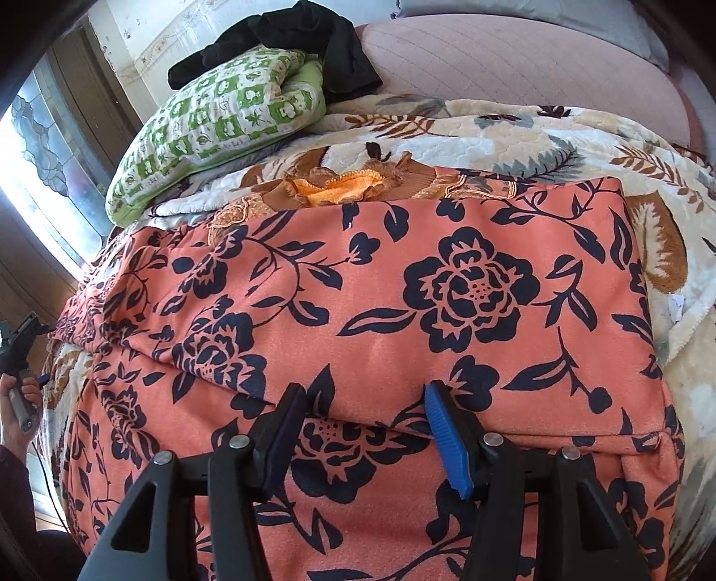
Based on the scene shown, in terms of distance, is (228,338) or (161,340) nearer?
(228,338)

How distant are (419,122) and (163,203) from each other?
435 mm

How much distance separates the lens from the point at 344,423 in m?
0.12

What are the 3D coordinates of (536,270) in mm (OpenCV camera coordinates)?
(97, -25, 131)

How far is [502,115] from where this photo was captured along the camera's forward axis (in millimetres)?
273

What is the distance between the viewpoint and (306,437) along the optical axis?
11.7 centimetres

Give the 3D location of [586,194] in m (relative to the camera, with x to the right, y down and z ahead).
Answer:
(0.153, -0.083, 0.128)

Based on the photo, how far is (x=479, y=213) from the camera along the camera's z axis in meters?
0.16

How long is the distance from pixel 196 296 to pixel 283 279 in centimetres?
8.1

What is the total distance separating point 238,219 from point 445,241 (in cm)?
18.8

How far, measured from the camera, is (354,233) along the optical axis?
0.583 ft

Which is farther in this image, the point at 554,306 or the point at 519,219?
the point at 519,219

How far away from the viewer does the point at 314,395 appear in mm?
123

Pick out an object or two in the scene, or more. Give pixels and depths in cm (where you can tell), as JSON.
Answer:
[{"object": "crumpled brown-and-orange cloth", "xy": [339, 183], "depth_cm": 23.1}, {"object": "green checked pillow", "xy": [214, 121], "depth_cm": 28.5}, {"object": "leaf-patterned blanket", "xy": [515, 133], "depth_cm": 23.4}, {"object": "bed", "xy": [515, 72]}, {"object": "black clothing", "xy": [339, 45]}, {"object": "orange floral garment", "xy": [402, 291], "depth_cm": 14.6}]

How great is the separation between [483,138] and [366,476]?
315mm

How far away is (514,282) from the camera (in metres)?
0.13

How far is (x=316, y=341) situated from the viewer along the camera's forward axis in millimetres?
143

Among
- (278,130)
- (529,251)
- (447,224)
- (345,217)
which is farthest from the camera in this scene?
(278,130)
